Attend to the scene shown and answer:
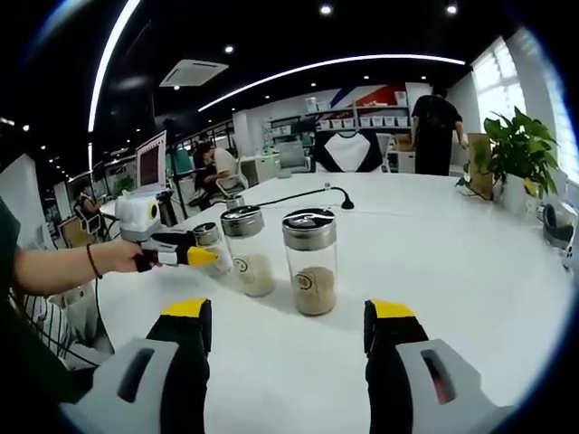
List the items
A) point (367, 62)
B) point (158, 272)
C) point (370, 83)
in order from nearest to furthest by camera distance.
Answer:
1. point (158, 272)
2. point (367, 62)
3. point (370, 83)

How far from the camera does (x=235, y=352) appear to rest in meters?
0.167

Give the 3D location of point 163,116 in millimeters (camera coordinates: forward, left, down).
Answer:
(1471, 1292, -1049)

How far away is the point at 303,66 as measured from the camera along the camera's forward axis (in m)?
2.945

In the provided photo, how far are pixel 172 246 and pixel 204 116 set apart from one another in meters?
6.522

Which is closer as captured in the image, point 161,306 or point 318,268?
point 318,268

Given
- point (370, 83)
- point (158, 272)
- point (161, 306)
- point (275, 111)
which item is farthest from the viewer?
point (275, 111)

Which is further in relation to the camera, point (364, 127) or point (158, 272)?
point (364, 127)

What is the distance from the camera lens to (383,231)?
0.370 meters

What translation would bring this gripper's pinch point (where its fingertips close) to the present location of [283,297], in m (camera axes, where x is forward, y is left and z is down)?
(0.119, 0.017, 0.057)

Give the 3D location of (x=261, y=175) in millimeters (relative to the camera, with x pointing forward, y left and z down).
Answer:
(3549, 502, -779)

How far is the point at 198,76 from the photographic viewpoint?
2.351m

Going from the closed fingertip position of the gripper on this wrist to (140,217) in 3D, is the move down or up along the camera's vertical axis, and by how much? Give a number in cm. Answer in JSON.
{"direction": "up", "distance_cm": 5.4}

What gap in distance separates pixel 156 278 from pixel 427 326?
457 mm

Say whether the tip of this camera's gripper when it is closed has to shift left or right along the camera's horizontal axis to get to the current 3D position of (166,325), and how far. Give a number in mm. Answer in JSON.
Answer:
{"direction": "left", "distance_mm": 70}

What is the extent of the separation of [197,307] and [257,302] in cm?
17.0

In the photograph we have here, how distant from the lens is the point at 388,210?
0.470 metres

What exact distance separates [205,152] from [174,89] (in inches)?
90.13

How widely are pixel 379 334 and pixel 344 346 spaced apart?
123mm

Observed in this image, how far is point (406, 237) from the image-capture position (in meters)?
0.332

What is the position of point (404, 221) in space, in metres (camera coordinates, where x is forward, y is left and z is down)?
(0.392, -0.279, 0.012)

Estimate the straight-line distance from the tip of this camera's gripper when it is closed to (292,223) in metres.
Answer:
0.072

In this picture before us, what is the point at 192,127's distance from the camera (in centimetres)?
173.0

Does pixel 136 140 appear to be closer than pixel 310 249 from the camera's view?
No

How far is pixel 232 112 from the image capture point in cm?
546.3

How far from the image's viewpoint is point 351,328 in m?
0.181
